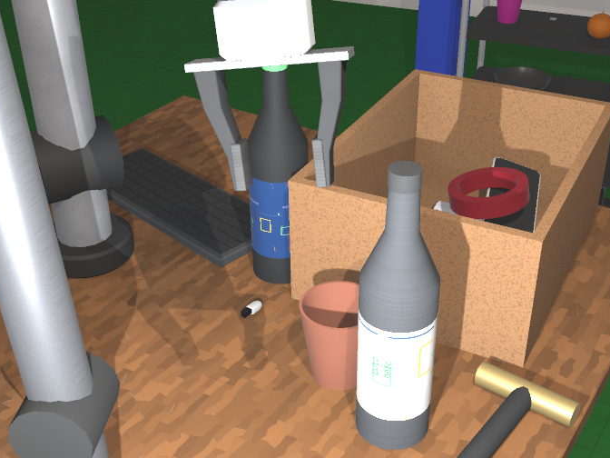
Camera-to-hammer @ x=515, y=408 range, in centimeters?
88.1
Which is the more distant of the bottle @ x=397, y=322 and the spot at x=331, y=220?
spot at x=331, y=220
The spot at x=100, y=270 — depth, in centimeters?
113.4
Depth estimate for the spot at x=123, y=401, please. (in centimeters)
93.4
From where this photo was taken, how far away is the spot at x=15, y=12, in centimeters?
98.8
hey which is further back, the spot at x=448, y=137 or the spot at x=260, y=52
spot at x=448, y=137
